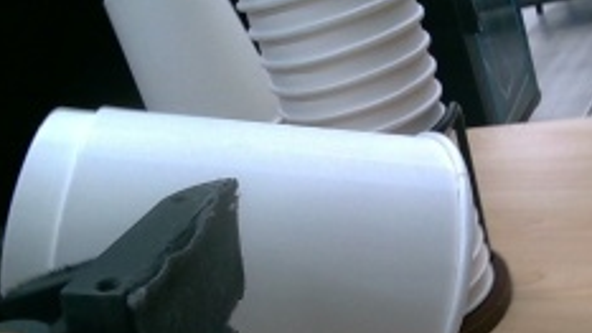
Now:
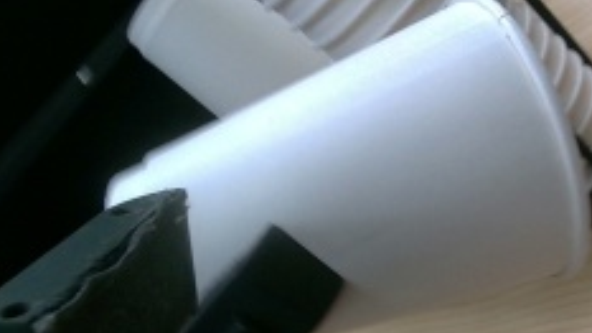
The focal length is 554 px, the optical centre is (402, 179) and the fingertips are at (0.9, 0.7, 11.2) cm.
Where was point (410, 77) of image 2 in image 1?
[363, 173]
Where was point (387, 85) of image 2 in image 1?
[342, 170]
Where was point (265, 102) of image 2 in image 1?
[237, 126]
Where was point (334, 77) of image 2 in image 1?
[304, 139]
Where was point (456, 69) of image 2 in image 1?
[402, 187]
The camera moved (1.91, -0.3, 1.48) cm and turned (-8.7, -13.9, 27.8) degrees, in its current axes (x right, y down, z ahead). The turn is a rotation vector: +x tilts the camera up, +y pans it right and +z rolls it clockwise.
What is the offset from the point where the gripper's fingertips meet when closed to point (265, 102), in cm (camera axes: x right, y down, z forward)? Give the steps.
Same point in image 1: (237, 126)
Lens distortion: small
With the camera's turn undone = (237, 126) rotated by (8.7, 13.9, -27.8) degrees = (345, 97)
Parallax in x = 345 − 265 = 80 px
Pixels from centre = 345 − 402 = -57 px
Depth = (focal length × move right − pixels from centre × move ahead) / parallax = (554 × 1.91 − (-57) × 1.48) / 80 = (1058.14 − (-84.36)) / 80 = 1142.5 / 80 = 14.3 cm
Right of the camera = (x − centre x) × depth / focal length = (265 − 402) × 14.3 / 554 = -3.5 cm
Down from the camera = (y − centre y) × depth / focal length = (102 − 179) × 14.3 / 554 = -2.0 cm
From the fingertips = (right, down, depth) − fingertips = (-3.5, -2.0, 14.3) − (0.9, 0.7, 11.2) = (-4.4, -2.7, 3.1) cm
Between the fingers? no
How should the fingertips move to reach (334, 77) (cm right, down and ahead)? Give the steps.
Same point in image 1: (304, 139)
Lens distortion: small
With the camera's turn undone = (304, 139) rotated by (8.7, 13.9, -27.8) degrees = (406, 76)
Parallax in x = 406 − 334 = 72 px
Pixels from centre = 406 − 402 = 4 px
Depth = (focal length × move right − pixels from centre × move ahead) / parallax = (554 × 1.91 − 4 × 1.48) / 72 = (1058.14 − 5.92) / 72 = 1052.22 / 72 = 14.6 cm
Right of the camera = (x − centre x) × depth / focal length = (334 − 402) × 14.6 / 554 = -1.8 cm
Down from the camera = (y − centre y) × depth / focal length = (77 − 179) × 14.6 / 554 = -2.7 cm
From the fingertips = (right, down, depth) − fingertips = (-1.8, -2.7, 14.6) − (0.9, 0.7, 11.2) = (-2.7, -3.4, 3.4) cm
Between the fingers? no
